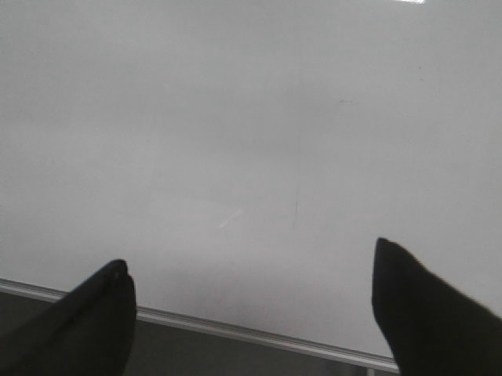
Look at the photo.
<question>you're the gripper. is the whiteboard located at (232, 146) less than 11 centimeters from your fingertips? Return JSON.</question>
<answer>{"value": false}</answer>
